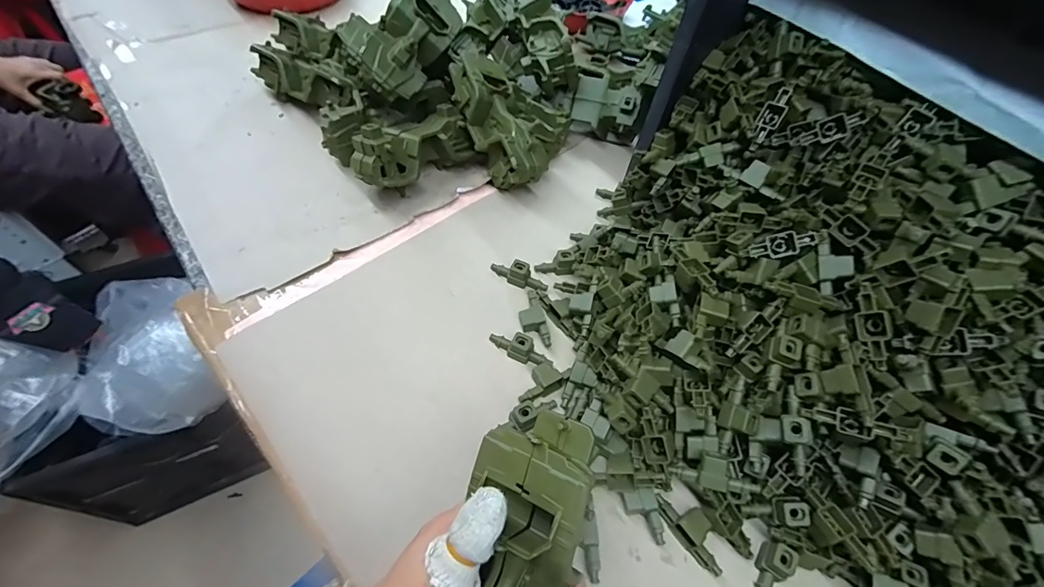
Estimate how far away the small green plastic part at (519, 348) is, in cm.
43.9
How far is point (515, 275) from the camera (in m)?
0.482
